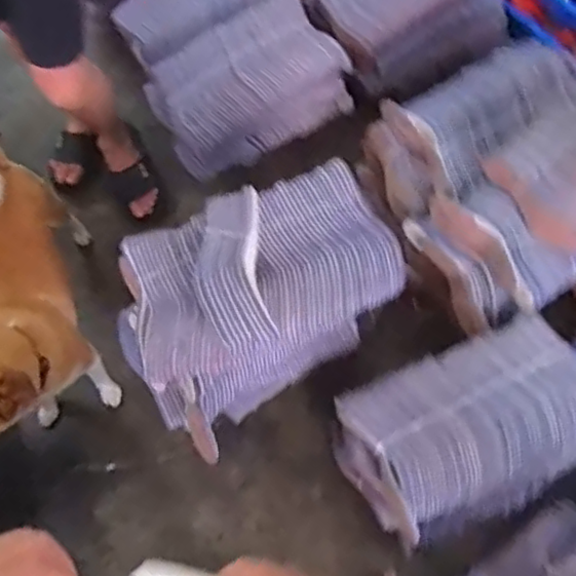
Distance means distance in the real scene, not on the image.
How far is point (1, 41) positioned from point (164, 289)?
3.674 feet

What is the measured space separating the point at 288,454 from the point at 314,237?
518 mm

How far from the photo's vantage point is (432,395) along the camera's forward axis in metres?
1.168

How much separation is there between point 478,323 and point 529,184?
0.866ft

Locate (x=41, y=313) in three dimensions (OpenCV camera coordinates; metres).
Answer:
(-0.417, 0.043, 1.123)

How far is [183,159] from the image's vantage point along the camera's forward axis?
1565 mm

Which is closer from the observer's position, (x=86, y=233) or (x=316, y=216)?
(x=316, y=216)

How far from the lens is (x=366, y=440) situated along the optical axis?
1145 mm

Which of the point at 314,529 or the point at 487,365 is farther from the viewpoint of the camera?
the point at 314,529

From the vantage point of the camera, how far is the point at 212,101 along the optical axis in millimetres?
1451

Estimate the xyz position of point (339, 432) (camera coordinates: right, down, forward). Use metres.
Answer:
(0.094, 0.268, 1.297)

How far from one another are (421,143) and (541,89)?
26.9 cm

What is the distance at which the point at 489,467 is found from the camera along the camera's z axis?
115.1cm

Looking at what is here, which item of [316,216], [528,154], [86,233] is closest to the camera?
[316,216]

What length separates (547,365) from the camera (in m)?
1.174

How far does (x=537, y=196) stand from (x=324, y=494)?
0.688 meters

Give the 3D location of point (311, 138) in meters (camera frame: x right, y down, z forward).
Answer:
(0.058, -0.368, 1.630)

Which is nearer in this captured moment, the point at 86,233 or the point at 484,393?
the point at 484,393

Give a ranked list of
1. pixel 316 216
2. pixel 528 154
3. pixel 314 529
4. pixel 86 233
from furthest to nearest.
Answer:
pixel 86 233 > pixel 314 529 > pixel 528 154 > pixel 316 216

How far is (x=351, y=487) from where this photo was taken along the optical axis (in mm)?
1342

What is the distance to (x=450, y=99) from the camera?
4.397ft

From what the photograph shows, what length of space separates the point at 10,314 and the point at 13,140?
1.057 meters

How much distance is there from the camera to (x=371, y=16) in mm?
1700
